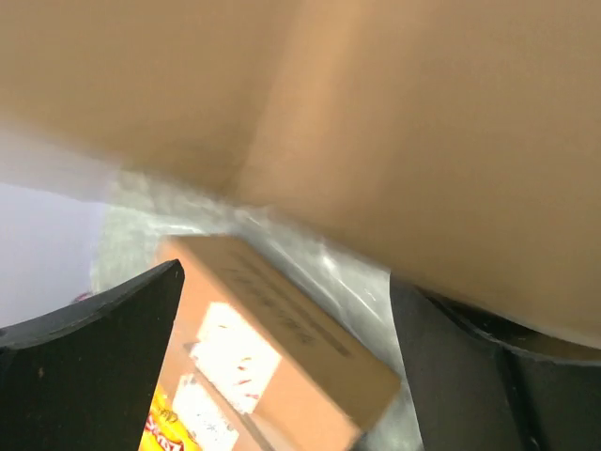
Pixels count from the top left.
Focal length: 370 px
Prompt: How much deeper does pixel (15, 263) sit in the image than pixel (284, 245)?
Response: 16.6 centimetres

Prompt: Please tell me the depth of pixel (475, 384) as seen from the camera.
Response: 7.6 centimetres

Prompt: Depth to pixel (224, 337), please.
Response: 31.2 centimetres

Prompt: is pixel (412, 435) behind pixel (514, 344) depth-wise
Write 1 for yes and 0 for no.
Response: 1

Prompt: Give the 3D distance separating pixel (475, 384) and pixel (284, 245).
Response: 32.3 centimetres

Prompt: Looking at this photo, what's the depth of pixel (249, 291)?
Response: 34.0 centimetres

